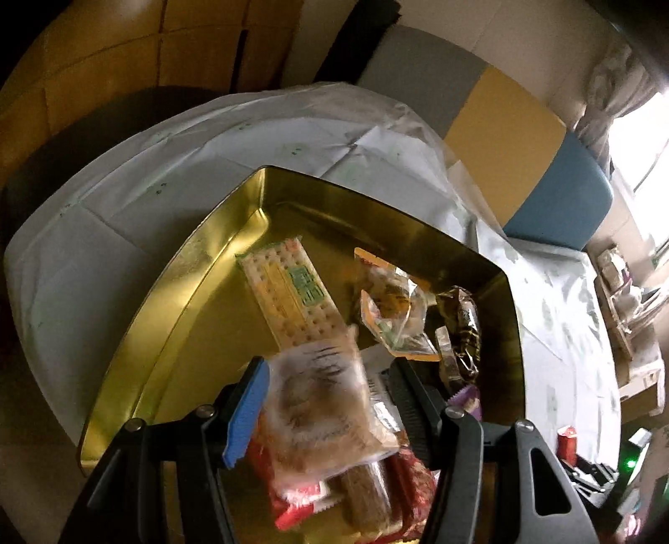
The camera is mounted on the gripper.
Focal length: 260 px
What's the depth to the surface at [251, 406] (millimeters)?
Depth: 87 mm.
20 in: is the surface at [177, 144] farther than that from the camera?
No.
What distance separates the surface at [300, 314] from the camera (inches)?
Approximately 6.9 in.
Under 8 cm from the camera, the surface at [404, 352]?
No.
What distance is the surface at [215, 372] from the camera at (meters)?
About 0.158 m from the camera.
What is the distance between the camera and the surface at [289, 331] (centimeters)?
Estimated at 16.8 cm.
